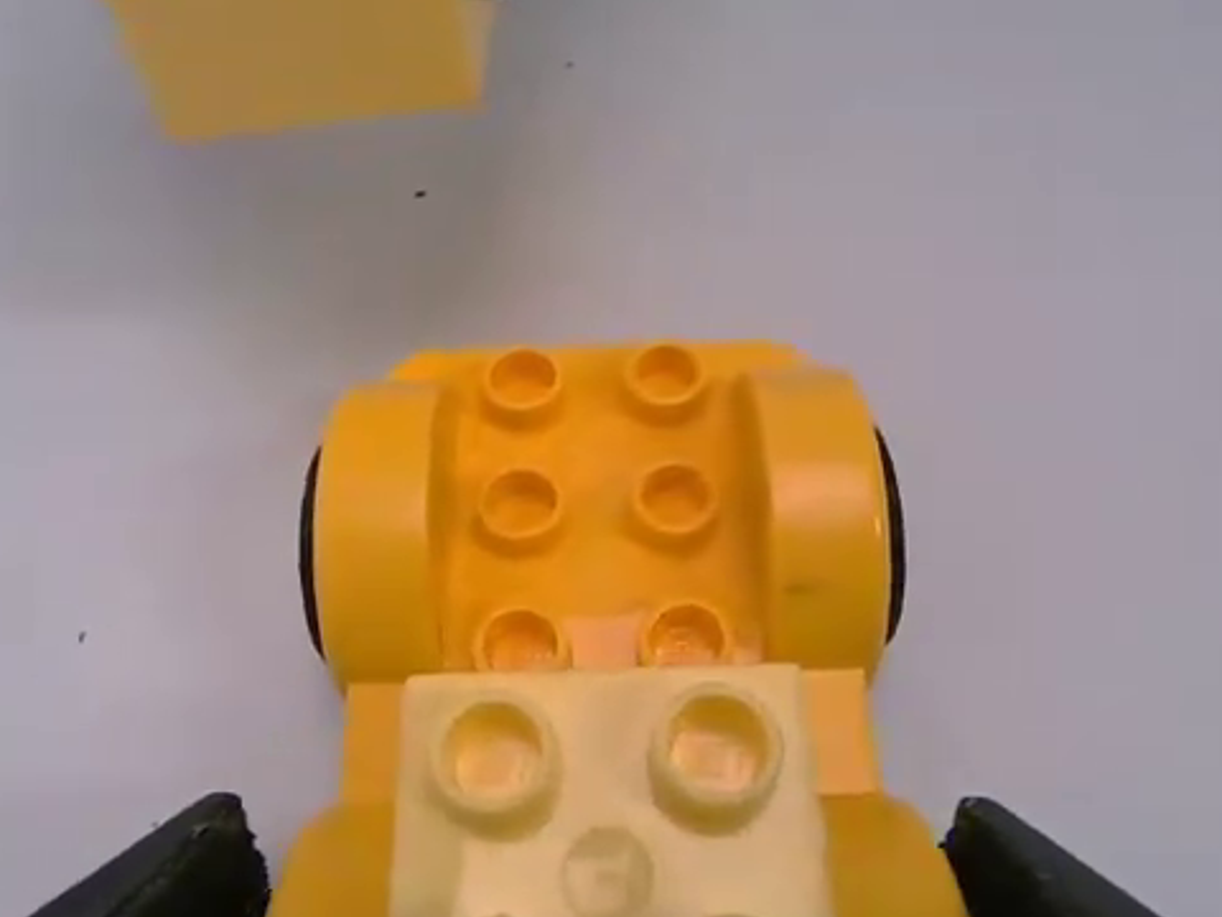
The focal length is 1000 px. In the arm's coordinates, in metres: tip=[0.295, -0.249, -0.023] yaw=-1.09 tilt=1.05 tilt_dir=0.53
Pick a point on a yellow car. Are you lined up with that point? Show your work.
Yellow car: pixel (596, 482)
Spot straight below the gripper: (594, 852)
Offset right in the picture ≈ 0.001 m
Offset up in the picture ≈ 0.034 m
Picture right, in the arm's axes = (cos(yaw), sin(yaw)) = (cos(-1.09), sin(-1.09)) = (0.462, -0.887)
Picture up, in the arm's axes = (-sin(yaw), cos(yaw)) = (0.887, 0.462)
Move = offset right × picture right + offset up × picture up = 0.001 × (0.462, -0.887) + 0.034 × (0.887, 0.462) = (0.031, 0.015) m
Goal = tip + move = (0.295, -0.249) + (0.031, 0.015) = (0.326, -0.234) m
Length of the move = √(0.031² + 0.015²) = 0.034 m
Lined up (within 0.02 m)? 0.034 ≥ 0.02, so no
